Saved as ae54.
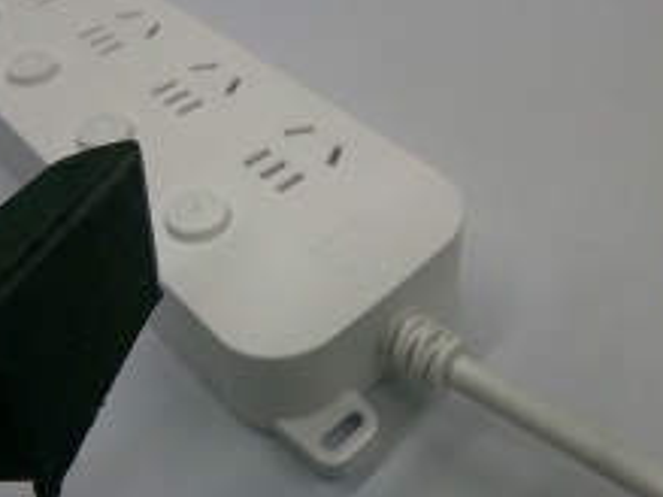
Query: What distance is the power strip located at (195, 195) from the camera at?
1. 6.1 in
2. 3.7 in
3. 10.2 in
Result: 1. 6.1 in
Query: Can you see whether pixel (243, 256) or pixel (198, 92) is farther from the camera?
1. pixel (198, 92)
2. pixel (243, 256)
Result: 1. pixel (198, 92)
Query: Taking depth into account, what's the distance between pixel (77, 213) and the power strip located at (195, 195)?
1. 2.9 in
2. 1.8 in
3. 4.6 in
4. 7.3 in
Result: 1. 2.9 in
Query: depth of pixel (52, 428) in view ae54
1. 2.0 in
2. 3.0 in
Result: 2. 3.0 in
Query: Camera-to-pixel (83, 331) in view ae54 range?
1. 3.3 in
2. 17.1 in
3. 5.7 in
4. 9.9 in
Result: 1. 3.3 in
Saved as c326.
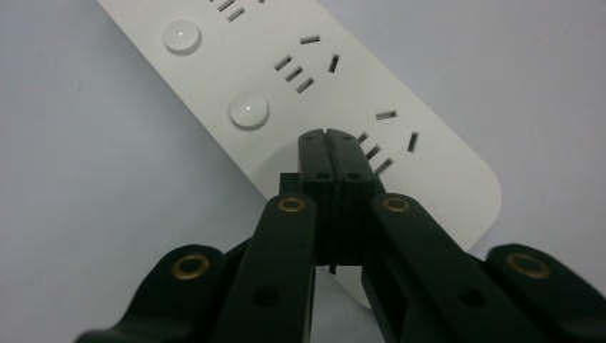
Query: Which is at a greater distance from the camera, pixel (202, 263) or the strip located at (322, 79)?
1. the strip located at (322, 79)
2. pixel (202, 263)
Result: 1. the strip located at (322, 79)
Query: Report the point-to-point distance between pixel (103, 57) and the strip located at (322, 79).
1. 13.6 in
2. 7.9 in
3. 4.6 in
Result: 3. 4.6 in
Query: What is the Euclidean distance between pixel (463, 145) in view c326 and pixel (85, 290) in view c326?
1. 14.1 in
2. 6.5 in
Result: 2. 6.5 in
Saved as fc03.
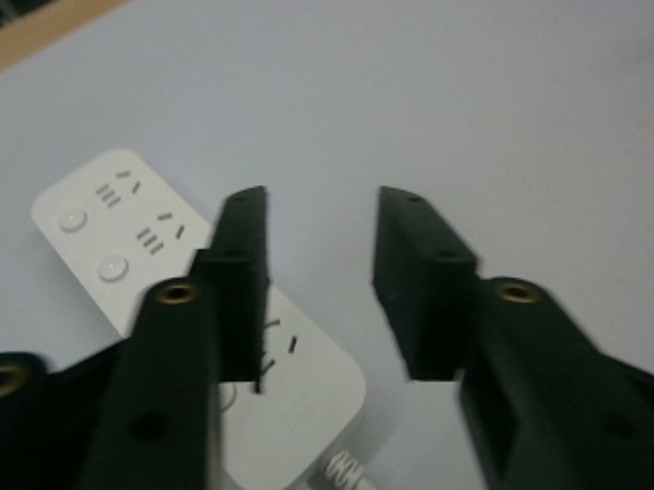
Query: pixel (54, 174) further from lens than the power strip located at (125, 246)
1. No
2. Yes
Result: 2. Yes
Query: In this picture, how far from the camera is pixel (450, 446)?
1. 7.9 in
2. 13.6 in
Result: 1. 7.9 in
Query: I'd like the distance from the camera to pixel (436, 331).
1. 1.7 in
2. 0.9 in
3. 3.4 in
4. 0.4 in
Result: 3. 3.4 in
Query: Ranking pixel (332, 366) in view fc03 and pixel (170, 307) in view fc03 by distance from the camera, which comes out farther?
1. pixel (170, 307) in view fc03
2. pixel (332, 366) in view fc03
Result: 2. pixel (332, 366) in view fc03
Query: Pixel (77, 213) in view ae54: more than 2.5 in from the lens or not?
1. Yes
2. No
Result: 1. Yes
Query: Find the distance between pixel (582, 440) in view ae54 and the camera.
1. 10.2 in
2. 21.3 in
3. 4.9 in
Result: 3. 4.9 in
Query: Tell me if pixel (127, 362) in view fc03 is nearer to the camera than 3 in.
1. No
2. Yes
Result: 2. Yes
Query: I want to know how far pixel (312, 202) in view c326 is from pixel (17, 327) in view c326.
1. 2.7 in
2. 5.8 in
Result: 2. 5.8 in
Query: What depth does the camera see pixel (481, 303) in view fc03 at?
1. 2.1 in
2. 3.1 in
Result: 2. 3.1 in
